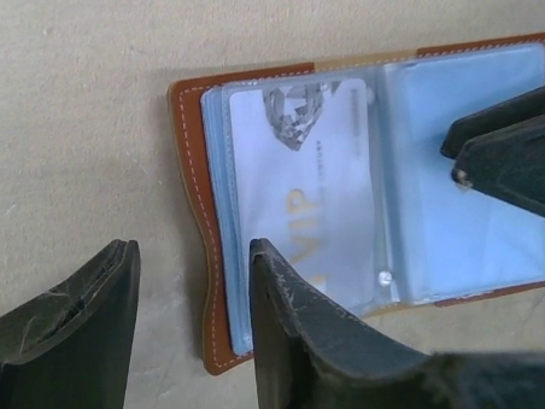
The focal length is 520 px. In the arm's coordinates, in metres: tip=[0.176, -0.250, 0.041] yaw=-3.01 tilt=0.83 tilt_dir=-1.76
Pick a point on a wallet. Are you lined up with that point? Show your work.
Wallet: pixel (316, 168)
Where the gripper would land if lowered vertically: (165, 231)
Gap right in the image ≈ 0.051 m
Gap up in the image ≈ 0.022 m
Image right, in the arm's axes = (cos(yaw), sin(yaw)) = (cos(-3.01), sin(-3.01)) = (-0.991, -0.131)
Image up, in the arm's axes = (-sin(yaw), cos(yaw)) = (0.131, -0.991)
Move = gap right * image right + gap up * image up = 0.051 * (-0.991, -0.131) + 0.022 * (0.131, -0.991) = (-0.048, -0.028) m
New position = tip + move = (0.176, -0.250) + (-0.048, -0.028) = (0.128, -0.278) m
Distance to move = sqrt((-0.048)^2 + (-0.028)^2) = 0.056 m
Lined up (within 0.02 m)? 0.056 >= 0.02, so no
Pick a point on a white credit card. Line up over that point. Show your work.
White credit card: pixel (299, 122)
Where the gripper would land if lowered vertically: (165, 231)
Gap right in the image ≈ 0.043 m
Gap up in the image ≈ 0.038 m
Image right, in the arm's axes = (cos(yaw), sin(yaw)) = (cos(-3.01), sin(-3.01)) = (-0.991, -0.131)
Image up, in the arm's axes = (-sin(yaw), cos(yaw)) = (0.131, -0.991)
Move = gap right * image right + gap up * image up = 0.043 * (-0.991, -0.131) + 0.038 * (0.131, -0.991) = (-0.038, -0.043) m
New position = tip + move = (0.176, -0.250) + (-0.038, -0.043) = (0.138, -0.293) m
Distance to move = sqrt((-0.038)^2 + (-0.043)^2) = 0.057 m
Lined up before the move (within 0.02 m)? 0.057 >= 0.02, so no
